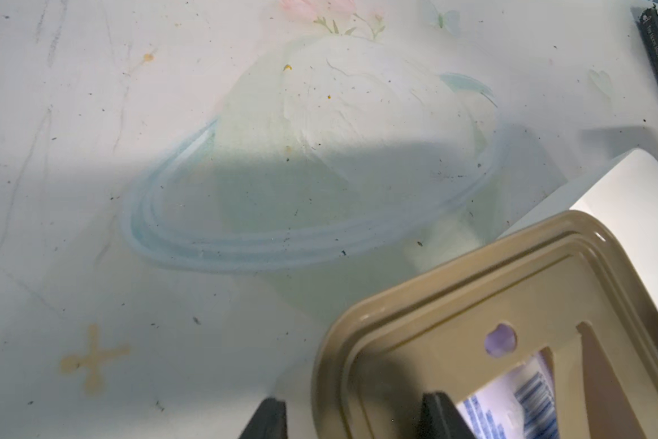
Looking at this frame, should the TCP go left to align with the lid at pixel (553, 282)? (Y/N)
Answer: N
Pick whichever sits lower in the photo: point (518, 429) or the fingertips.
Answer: point (518, 429)
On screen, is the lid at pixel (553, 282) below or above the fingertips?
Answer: above
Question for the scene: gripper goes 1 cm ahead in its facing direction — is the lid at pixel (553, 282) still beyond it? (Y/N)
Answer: Y
